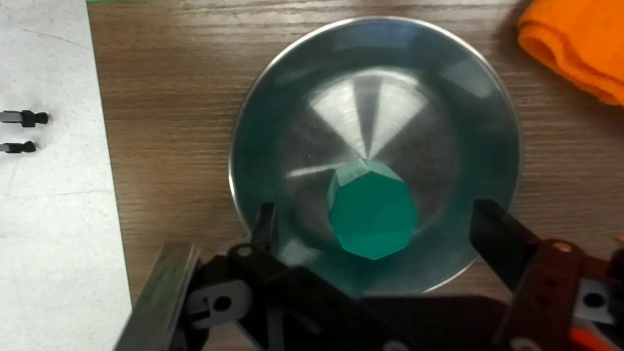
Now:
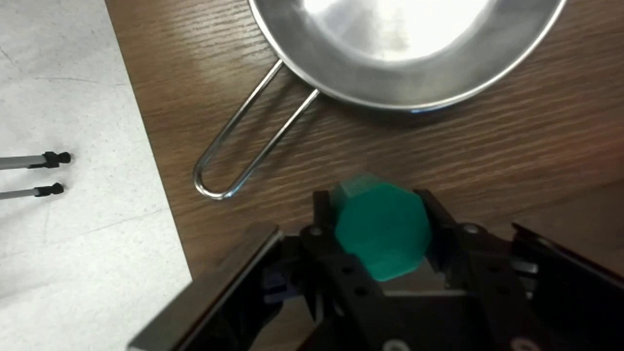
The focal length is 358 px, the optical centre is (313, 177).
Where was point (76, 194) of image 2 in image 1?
[48, 155]
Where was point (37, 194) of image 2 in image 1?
[7, 150]
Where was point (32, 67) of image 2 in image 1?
[22, 18]
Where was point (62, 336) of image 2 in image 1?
[11, 288]
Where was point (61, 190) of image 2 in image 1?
[33, 149]
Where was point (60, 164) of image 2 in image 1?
[37, 124]
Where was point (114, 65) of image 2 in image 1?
hidden
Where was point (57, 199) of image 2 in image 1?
[28, 156]
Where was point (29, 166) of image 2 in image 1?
[3, 121]
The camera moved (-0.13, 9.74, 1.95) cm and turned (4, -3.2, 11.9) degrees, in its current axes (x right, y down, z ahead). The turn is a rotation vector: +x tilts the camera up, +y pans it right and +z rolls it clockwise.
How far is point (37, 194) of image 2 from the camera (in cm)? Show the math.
Same point in image 1: (7, 150)
Lens distortion: small
Corrected for the turn = (7, 150) rotated by (-4, 3.2, -11.9) degrees = (43, 235)
Shift in y = 235 − 194 = 41 px
Pixels from centre = 235 − 177 = 58 px
Depth = (focal length × move down − pixels from centre × move ahead) ÷ shift = (358 × 9.74 − 58 × 1.95) ÷ 41 = (3486.92 − 113.1) ÷ 41 = 3373.82 ÷ 41 = 82.3 cm
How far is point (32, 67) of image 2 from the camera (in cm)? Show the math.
Same point in image 1: (22, 18)
Lens distortion: small
Corrected for the turn = (22, 18) rotated by (-4, 3.2, -11.9) degrees = (38, 110)
Shift in y = 110 − 67 = 43 px
Pixels from centre = 110 − 177 = -67 px
Depth = (focal length × move down − pixels from centre × move ahead) ÷ shift = (358 × 9.74 − (-67) × 1.95) ÷ 43 = (3486.92 − (-130.65)) ÷ 43 = 3617.57 ÷ 43 = 84.1 cm
